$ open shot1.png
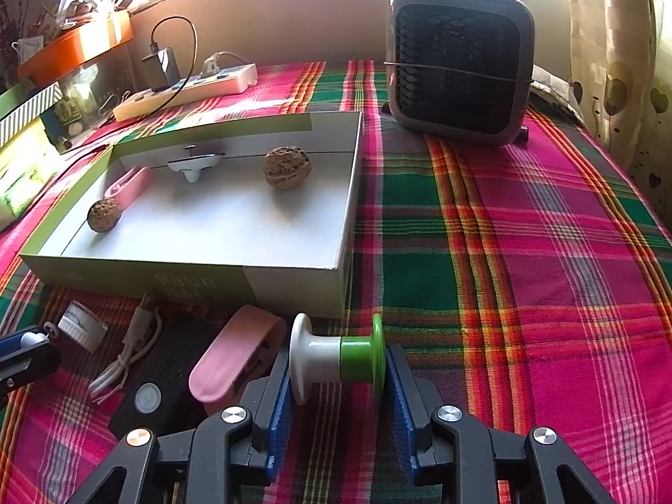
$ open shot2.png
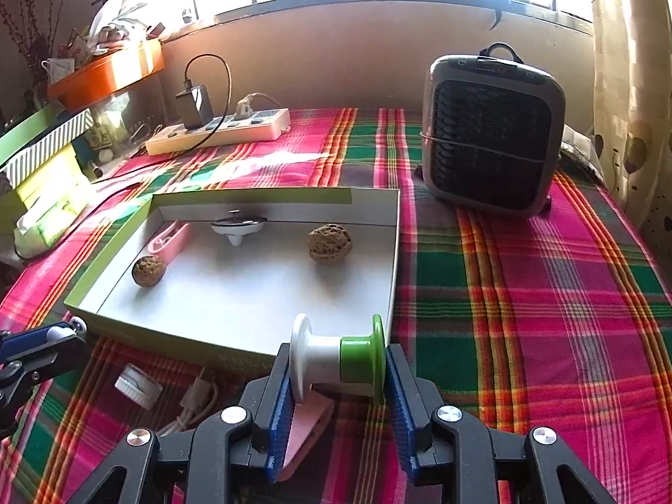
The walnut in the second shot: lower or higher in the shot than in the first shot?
Lower
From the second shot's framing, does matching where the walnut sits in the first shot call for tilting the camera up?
No
